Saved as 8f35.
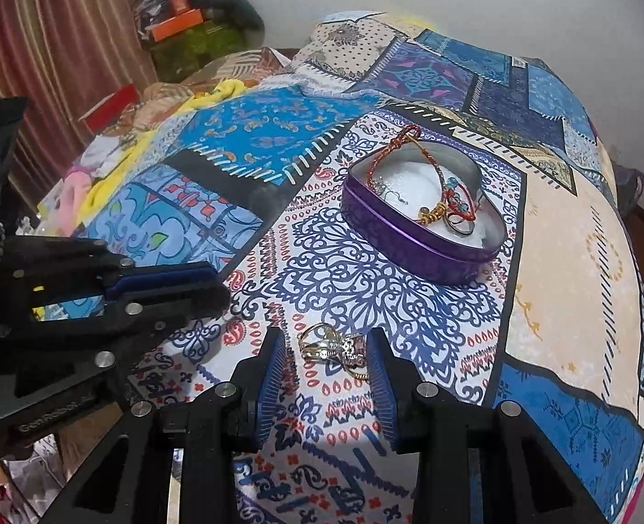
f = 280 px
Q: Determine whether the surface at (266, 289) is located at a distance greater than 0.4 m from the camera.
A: No
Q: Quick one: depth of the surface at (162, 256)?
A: 0.173 m
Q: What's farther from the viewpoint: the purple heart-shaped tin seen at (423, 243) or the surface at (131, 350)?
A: The purple heart-shaped tin seen at (423, 243)
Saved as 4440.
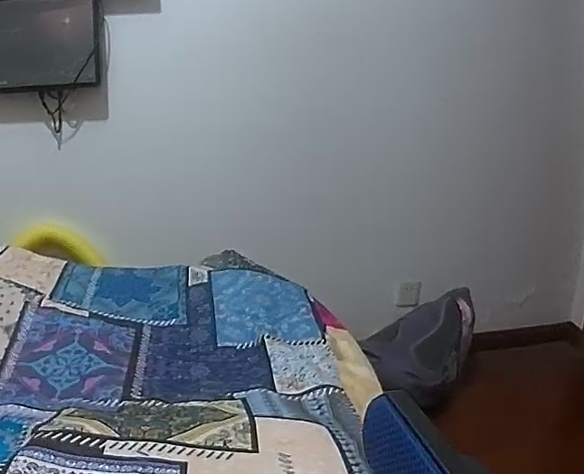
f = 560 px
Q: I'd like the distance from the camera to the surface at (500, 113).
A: 1.877 m
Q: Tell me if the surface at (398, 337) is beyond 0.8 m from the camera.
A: Yes
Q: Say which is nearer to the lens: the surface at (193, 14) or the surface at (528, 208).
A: The surface at (193, 14)
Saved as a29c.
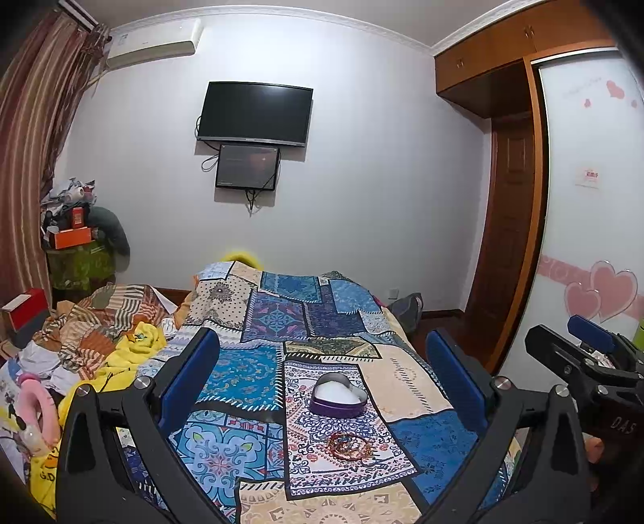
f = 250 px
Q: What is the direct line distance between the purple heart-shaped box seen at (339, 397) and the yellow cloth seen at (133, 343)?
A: 0.578 m
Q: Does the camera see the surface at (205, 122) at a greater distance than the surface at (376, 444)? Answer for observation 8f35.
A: Yes
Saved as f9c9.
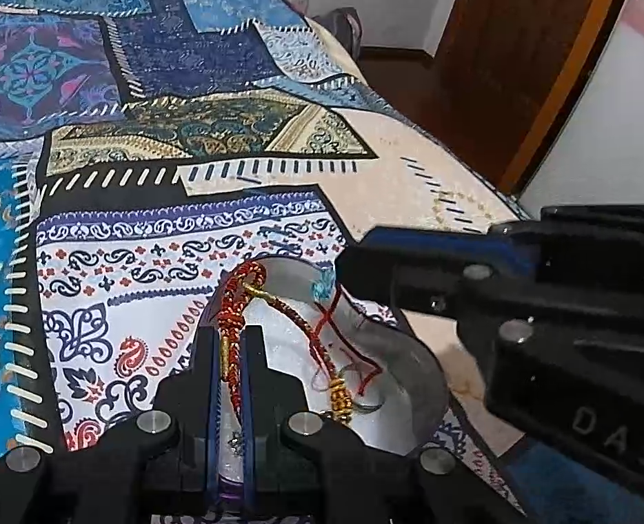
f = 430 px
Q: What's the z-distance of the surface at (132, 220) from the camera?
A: 0.198 m
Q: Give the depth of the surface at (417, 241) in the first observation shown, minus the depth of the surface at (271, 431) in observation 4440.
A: -0.468 m
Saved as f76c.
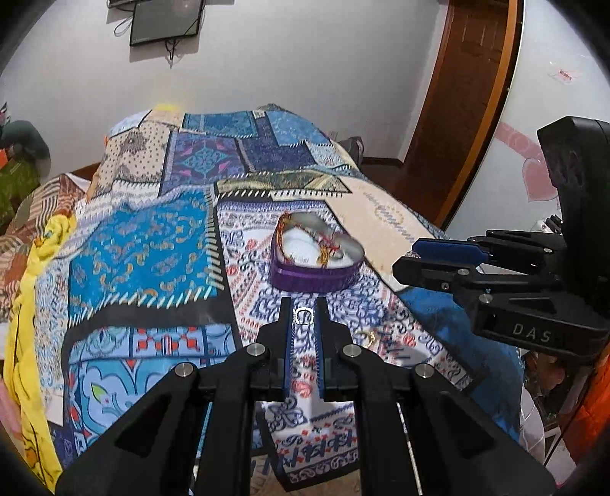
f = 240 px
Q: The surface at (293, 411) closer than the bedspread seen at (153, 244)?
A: Yes
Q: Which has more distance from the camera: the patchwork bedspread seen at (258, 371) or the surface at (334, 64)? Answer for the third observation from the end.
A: The surface at (334, 64)
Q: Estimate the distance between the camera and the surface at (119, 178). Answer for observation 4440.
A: 1.634 m
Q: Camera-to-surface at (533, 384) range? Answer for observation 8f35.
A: 0.110 m
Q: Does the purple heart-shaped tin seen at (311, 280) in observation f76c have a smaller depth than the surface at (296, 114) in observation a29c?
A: Yes
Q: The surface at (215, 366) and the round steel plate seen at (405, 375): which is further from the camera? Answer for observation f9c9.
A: The round steel plate seen at (405, 375)
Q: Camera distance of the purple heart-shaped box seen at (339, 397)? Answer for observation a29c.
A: 0.388 m
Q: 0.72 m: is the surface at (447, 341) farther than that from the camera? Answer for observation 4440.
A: Yes
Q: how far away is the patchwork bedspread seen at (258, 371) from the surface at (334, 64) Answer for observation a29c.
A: 1.936 m
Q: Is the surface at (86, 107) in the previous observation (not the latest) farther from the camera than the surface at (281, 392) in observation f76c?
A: Yes
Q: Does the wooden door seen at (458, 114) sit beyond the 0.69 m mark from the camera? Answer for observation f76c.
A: Yes
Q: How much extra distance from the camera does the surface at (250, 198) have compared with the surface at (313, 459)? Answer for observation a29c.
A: 1.291 m
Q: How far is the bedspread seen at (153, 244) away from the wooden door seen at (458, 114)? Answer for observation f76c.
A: 2.069 m
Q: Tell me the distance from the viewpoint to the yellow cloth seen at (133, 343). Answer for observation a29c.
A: 0.517 m
